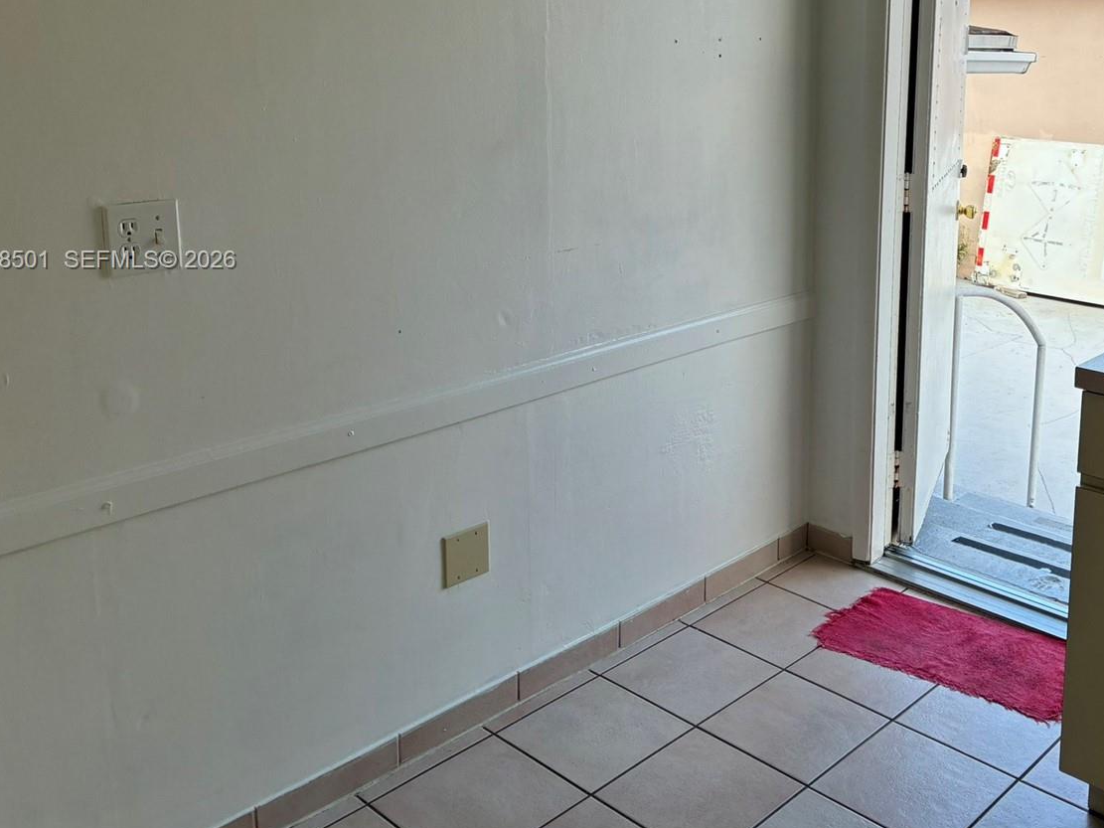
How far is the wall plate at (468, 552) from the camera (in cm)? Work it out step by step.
Edges: (487, 524), (444, 589)
Real size ≈ 16.6 cm
Size in pixels = √((487 − 444)² + (589 − 524)²) = 78 px
Focal length ≈ 1190 px
Distance from the camera = focal length × real size ÷ size in pixels = 1190 × 16.6 ÷ 78 = 253.3 cm
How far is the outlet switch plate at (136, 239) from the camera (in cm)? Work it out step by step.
Edges: (102, 231), (180, 231)
Real size ≈ 12.7 cm
Size in pixels = 180 − 102 = 78 px
Distance from the camera = focal length × real size ÷ size in pixels = 1190 × 12.7 ÷ 78 = 193.8 cm
